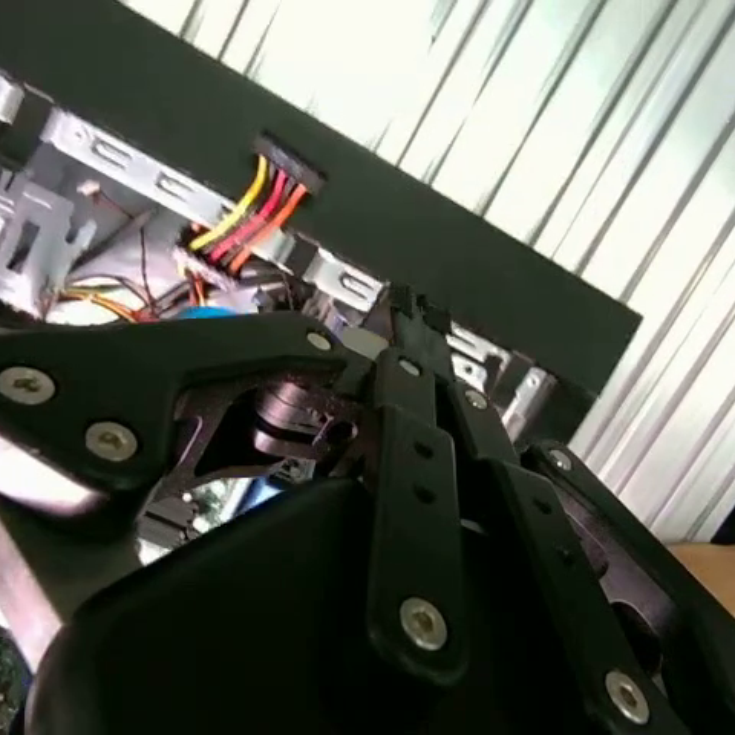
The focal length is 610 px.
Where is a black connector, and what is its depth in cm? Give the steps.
Location: (287, 161)
Endpoints: (258, 140), (320, 186)
Apparent size = sqrt((320 - 258)^2 + (186 - 140)^2) = 77 px
Actual size: about 2.3 cm
Depth = focal length * actual size / apparent size = 610 * 2.3 / 77 = 18.2 cm
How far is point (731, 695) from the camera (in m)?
0.080
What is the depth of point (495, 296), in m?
0.219
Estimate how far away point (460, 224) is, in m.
0.211
